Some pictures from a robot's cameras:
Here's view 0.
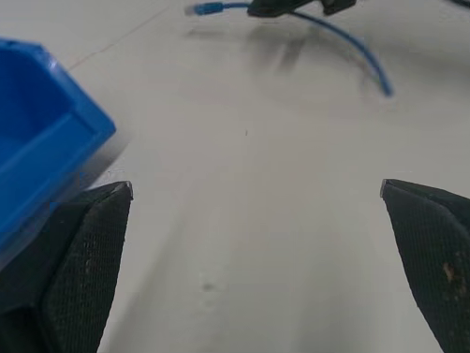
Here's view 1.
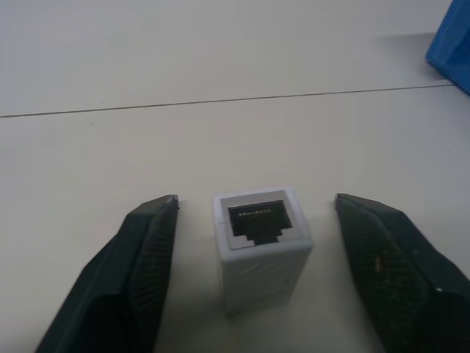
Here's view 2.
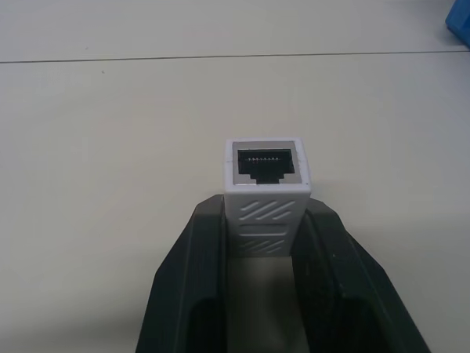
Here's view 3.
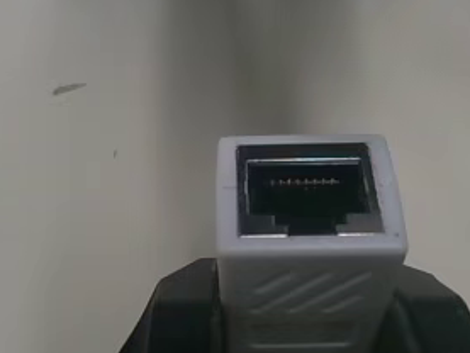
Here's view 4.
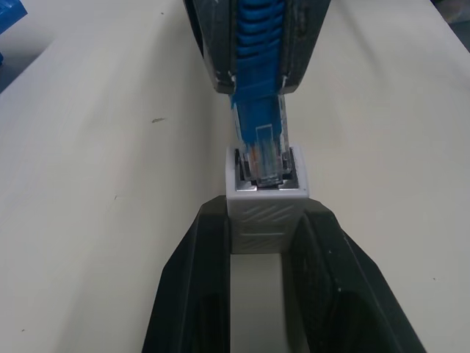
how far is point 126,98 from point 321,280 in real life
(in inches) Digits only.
5.1
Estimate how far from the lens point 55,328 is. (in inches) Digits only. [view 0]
2.4
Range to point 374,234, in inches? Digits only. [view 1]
2.9
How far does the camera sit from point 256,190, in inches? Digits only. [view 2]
2.9
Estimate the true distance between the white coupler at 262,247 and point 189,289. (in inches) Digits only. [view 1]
1.2
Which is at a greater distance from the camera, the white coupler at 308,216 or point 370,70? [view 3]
point 370,70
